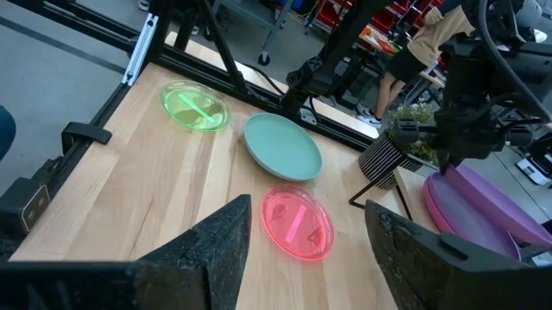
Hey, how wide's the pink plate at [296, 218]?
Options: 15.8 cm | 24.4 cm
15.8 cm
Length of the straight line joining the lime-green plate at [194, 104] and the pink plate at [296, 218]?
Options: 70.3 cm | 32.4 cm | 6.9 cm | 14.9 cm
32.4 cm
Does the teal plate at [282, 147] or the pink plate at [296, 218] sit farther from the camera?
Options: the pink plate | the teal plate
the teal plate
